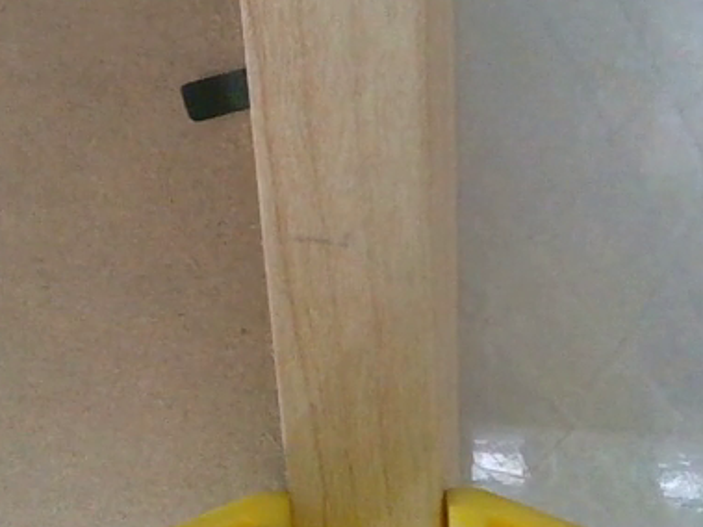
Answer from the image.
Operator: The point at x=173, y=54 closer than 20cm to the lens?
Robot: Yes.
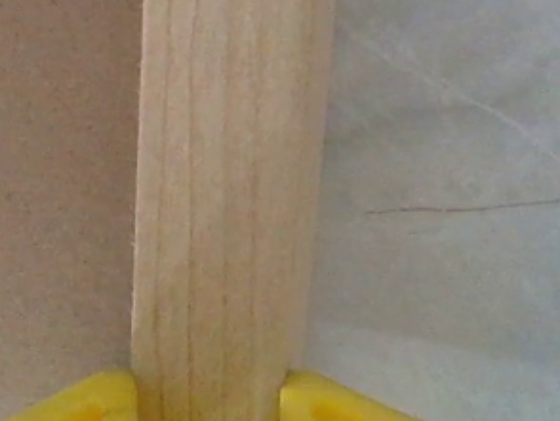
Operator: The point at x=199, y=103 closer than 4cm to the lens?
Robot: No.
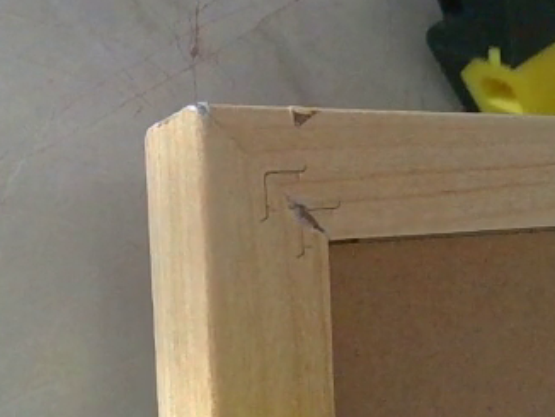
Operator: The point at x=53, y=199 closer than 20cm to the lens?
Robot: Yes.
